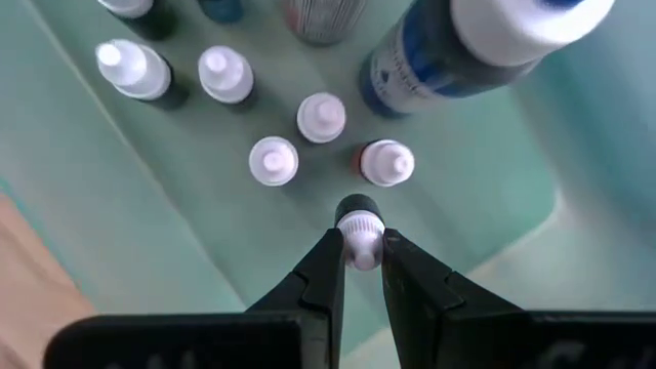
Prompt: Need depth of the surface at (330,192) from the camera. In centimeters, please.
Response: 16.7

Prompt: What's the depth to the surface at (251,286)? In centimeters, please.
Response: 16.3

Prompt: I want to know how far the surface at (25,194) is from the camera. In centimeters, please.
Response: 14.4

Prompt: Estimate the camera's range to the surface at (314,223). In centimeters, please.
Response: 16.7

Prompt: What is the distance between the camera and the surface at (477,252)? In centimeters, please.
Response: 18.3

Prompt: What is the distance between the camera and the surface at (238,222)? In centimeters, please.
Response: 16.1

